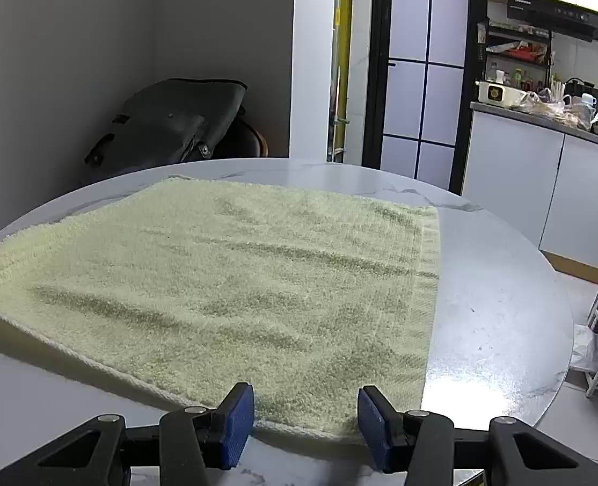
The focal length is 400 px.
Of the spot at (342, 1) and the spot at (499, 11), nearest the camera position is the spot at (499, 11).
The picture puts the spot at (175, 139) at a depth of 0.9 metres.
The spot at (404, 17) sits 2.2 metres from the camera.
